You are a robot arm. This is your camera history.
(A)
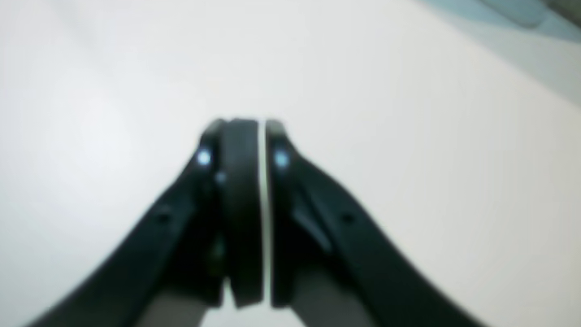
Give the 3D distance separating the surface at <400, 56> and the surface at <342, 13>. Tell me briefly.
roughly 67 millimetres

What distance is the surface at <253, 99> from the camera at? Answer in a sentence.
Its depth is about 355 millimetres.

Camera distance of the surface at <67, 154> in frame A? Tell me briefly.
Roughly 290 millimetres from the viewpoint.

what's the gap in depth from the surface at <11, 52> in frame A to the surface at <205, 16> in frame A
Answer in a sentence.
That's about 67 millimetres.

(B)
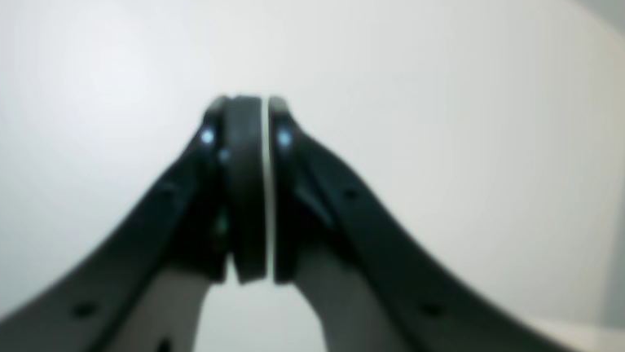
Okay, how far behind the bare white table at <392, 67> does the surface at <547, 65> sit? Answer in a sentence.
It's 57 millimetres deeper.

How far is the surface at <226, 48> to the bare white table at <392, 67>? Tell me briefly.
Looks like 130 millimetres.

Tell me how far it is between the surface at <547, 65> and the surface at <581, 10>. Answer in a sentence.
The distance is about 84 millimetres.

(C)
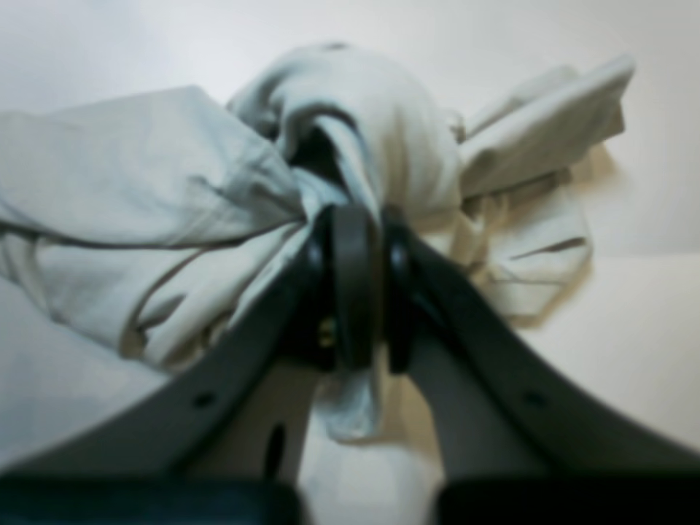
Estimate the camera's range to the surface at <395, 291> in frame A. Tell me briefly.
Roughly 67 millimetres from the viewpoint.

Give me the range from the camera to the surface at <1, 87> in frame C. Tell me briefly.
Around 210 millimetres.

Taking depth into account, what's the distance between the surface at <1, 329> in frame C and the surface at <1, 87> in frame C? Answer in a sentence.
That's roughly 123 millimetres.

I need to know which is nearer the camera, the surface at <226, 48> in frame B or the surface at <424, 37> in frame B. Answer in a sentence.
The surface at <226, 48> in frame B is nearer.

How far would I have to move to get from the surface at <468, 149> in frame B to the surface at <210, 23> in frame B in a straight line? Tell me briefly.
Best guess: 217 millimetres.

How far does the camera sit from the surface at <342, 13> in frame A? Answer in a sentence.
The surface at <342, 13> in frame A sits about 426 millimetres away.

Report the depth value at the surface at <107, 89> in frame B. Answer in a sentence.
I'd say 274 millimetres.

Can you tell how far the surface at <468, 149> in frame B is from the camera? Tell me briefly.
359 millimetres, roughly.

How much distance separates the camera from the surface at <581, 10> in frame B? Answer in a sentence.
It's 445 millimetres away.

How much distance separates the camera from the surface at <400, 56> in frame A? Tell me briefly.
Roughly 426 millimetres from the viewpoint.

